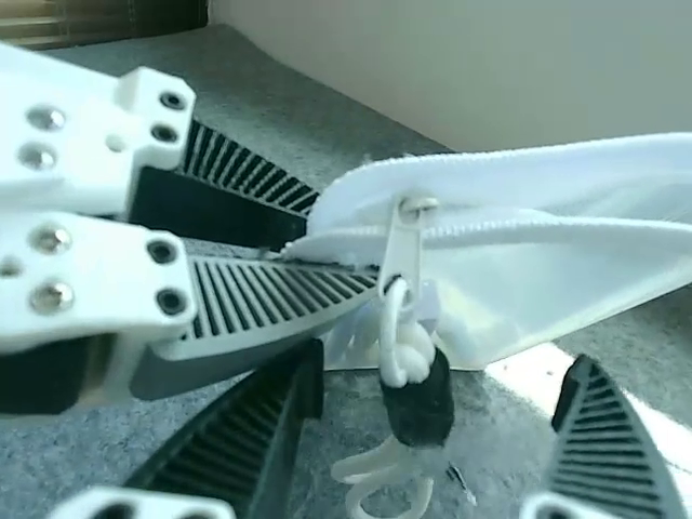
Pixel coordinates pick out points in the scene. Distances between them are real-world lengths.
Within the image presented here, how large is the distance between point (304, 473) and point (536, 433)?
0.445 feet

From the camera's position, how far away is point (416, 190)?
11.8 centimetres

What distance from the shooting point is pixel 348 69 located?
59.0 centimetres

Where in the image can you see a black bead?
(416, 399)

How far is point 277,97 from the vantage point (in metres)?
0.58

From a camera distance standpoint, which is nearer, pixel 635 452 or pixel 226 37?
pixel 635 452

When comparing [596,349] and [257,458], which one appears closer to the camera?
[257,458]

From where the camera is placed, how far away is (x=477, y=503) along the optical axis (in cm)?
24.7

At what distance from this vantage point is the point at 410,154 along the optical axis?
518 millimetres

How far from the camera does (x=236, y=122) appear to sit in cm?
51.6

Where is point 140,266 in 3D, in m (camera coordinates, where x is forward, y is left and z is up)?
(0.094, 0.042, -0.001)

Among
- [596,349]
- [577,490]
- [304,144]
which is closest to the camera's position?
[577,490]

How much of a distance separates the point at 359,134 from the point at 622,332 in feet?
1.06

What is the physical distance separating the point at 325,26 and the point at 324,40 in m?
0.02

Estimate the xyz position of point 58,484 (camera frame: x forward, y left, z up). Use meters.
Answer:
(0.225, 0.138, -0.104)

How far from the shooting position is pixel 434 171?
0.12m

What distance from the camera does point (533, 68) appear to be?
17.58 inches

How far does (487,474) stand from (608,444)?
0.630ft
